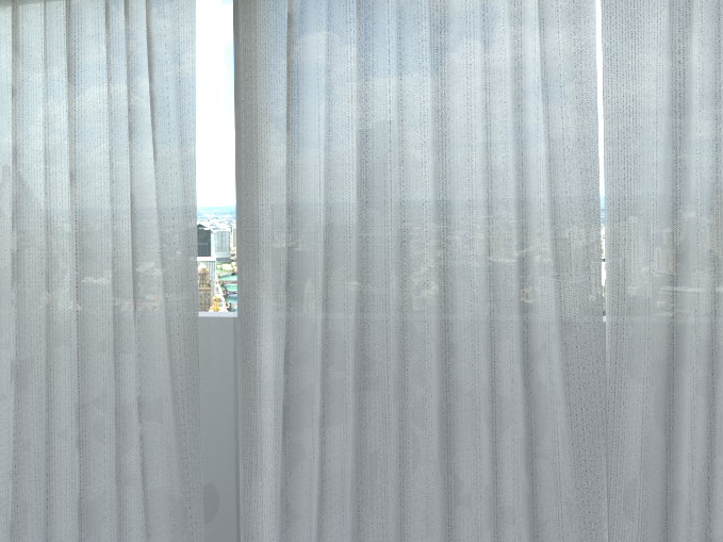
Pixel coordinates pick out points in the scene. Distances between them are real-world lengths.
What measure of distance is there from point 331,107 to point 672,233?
3.49 feet

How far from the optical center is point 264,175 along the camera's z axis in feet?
9.58

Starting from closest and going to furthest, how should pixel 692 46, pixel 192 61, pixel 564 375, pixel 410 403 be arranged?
pixel 692 46 < pixel 564 375 < pixel 410 403 < pixel 192 61

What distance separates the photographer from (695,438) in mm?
2529

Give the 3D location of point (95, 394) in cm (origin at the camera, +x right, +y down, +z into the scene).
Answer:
(-89, 41, 323)

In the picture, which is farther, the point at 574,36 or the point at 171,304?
the point at 171,304

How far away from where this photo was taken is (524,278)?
2.60m

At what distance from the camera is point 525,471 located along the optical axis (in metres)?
2.65

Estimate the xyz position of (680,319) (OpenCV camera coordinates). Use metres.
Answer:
(0.85, 0.13, 2.46)

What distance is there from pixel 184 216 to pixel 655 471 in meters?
1.64

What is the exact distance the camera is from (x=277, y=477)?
297 centimetres

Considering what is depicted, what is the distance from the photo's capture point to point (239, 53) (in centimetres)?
308

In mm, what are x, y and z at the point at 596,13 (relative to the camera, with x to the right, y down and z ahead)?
(705, -772, 2766)

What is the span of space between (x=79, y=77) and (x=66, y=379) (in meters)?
1.03

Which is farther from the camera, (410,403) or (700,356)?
(410,403)

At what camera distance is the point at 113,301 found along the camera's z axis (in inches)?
125

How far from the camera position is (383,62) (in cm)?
280

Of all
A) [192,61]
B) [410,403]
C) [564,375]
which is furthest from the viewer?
[192,61]

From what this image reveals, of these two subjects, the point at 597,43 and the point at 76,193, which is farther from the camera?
the point at 76,193

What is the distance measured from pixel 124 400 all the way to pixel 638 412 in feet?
5.47

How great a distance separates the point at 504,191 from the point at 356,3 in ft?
2.42

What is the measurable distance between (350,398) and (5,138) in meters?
1.56

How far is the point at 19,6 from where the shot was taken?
325 cm
